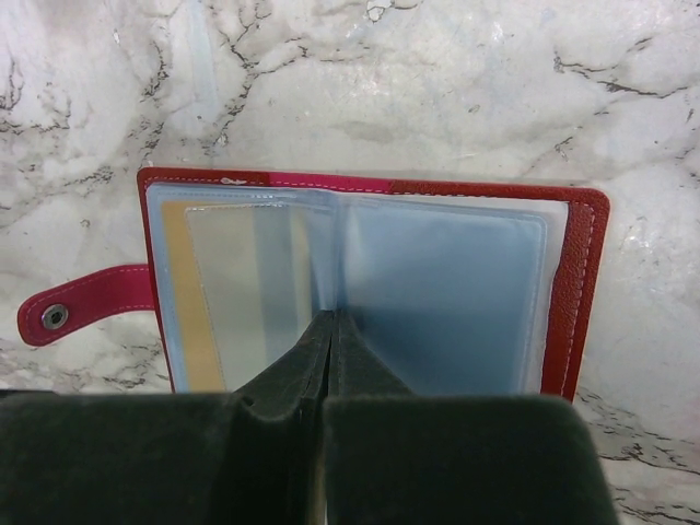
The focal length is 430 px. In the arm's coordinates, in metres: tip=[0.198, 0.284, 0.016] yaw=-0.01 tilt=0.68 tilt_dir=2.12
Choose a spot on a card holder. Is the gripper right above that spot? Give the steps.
Card holder: pixel (459, 295)
Spot straight below the gripper: (341, 315)
Offset right in the picture: about 0.041 m
Offset up in the picture: about 0.015 m
Picture right, in the arm's axes = (cos(yaw), sin(yaw)) = (cos(-0.01), sin(-0.01)) = (1.000, -0.010)
Picture up, in the arm's axes = (-sin(yaw), cos(yaw)) = (0.010, 1.000)
Move = offset right * picture right + offset up * picture up = 0.041 * (1.000, -0.010) + 0.015 * (0.010, 1.000) = (0.041, 0.015) m
New position = tip + move = (0.198, 0.284) + (0.041, 0.015) = (0.239, 0.299) m
Length of the move = sqrt(0.041^2 + 0.015^2) = 0.044 m
Lined up (within 0.02 m)? 0.044 >= 0.02, so no
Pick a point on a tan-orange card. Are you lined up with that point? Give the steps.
Tan-orange card: pixel (202, 328)
Spot straight below the gripper: (341, 315)
Offset right in the picture: about -0.054 m
Offset up in the picture: about -0.010 m
Picture right, in the arm's axes = (cos(yaw), sin(yaw)) = (cos(-0.01), sin(-0.01)) = (1.000, -0.010)
Picture up, in the arm's axes = (-sin(yaw), cos(yaw)) = (0.010, 1.000)
Move = offset right * picture right + offset up * picture up = -0.054 * (1.000, -0.010) + (-0.010) * (0.010, 1.000) = (-0.054, -0.009) m
New position = tip + move = (0.198, 0.284) + (-0.054, -0.009) = (0.144, 0.275) m
Length of the move = sqrt((-0.054)^2 + (-0.009)^2) = 0.055 m
Lined up (within 0.02 m)? 0.055 >= 0.02, so no
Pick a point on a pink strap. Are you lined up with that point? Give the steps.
Pink strap: pixel (83, 306)
Spot straight below the gripper: (341, 315)
Offset right in the picture: about -0.093 m
Offset up in the picture: about 0.002 m
Picture right, in the arm's axes = (cos(yaw), sin(yaw)) = (cos(-0.01), sin(-0.01)) = (1.000, -0.010)
Picture up, in the arm's axes = (-sin(yaw), cos(yaw)) = (0.010, 1.000)
Move = offset right * picture right + offset up * picture up = -0.093 * (1.000, -0.010) + 0.002 * (0.010, 1.000) = (-0.093, 0.003) m
New position = tip + move = (0.198, 0.284) + (-0.093, 0.003) = (0.105, 0.287) m
Length of the move = sqrt((-0.093)^2 + 0.003^2) = 0.093 m
Lined up (within 0.02 m)? 0.093 >= 0.02, so no
